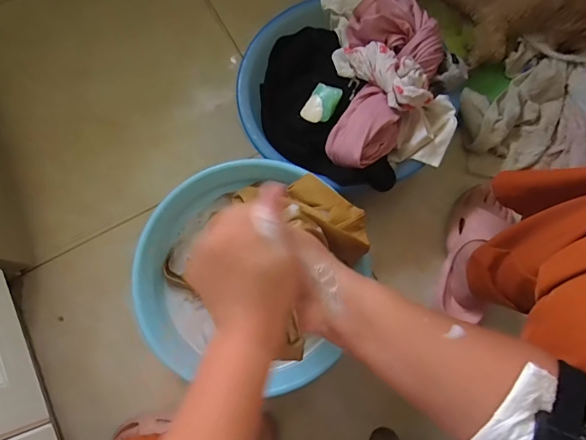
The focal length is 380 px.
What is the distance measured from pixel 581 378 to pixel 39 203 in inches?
32.05

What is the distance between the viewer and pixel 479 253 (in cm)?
51.4

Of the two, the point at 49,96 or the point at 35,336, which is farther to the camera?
the point at 49,96

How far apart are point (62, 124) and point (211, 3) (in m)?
0.414

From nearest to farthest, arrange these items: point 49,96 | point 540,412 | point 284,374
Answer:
point 540,412 < point 284,374 < point 49,96

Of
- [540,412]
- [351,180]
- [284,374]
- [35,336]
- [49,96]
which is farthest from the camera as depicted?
[49,96]

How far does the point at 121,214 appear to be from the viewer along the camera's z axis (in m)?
0.757

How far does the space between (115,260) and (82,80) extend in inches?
14.68

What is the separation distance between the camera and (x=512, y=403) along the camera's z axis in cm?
25.1

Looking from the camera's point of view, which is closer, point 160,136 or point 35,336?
point 35,336

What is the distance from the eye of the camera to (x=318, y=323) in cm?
29.5

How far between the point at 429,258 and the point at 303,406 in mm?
352

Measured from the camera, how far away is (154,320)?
0.566 m

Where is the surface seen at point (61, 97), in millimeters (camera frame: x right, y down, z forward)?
(-461, -242, 764)

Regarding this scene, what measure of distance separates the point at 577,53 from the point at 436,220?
40.8 centimetres

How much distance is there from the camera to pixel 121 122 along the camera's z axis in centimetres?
78.6

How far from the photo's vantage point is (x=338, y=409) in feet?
2.039

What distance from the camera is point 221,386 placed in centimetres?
24.4

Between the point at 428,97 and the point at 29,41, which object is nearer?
the point at 428,97

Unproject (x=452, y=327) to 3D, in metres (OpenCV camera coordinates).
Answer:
(0.118, 0.080, 0.285)

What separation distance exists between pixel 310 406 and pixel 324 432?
0.044 meters

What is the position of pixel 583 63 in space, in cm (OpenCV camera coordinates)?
(54.9, -29.6, 72.6)

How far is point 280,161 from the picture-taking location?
61.0 centimetres
